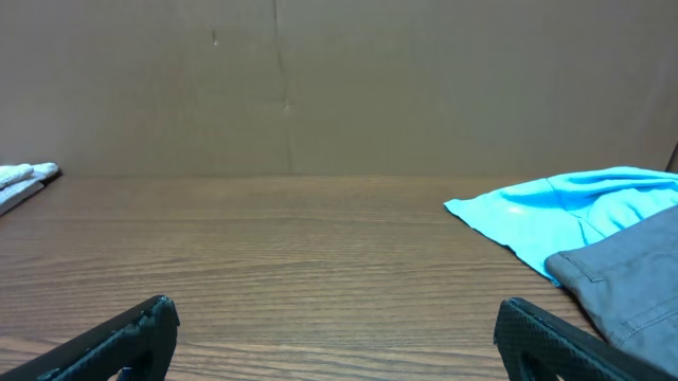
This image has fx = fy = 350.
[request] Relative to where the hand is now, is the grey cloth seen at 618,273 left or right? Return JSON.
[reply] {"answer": "right"}
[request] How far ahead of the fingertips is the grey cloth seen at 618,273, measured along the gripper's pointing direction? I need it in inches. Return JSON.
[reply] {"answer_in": 7.5}
